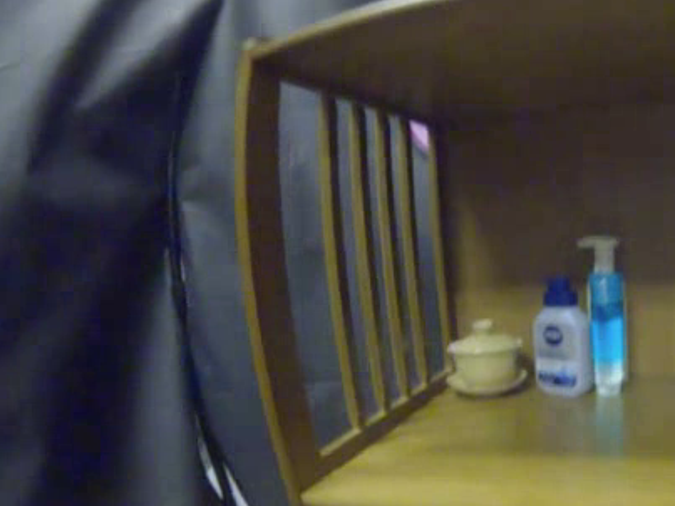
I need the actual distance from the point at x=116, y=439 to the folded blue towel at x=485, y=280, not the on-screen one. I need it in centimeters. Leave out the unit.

Not in the image.

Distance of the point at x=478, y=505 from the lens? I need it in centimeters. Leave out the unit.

30.4

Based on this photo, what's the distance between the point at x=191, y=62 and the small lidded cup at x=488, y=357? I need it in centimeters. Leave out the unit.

72.9

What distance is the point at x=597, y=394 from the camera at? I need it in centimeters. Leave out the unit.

49.7

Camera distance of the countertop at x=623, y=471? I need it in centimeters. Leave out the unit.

30.7

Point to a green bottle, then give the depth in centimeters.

Not in view.

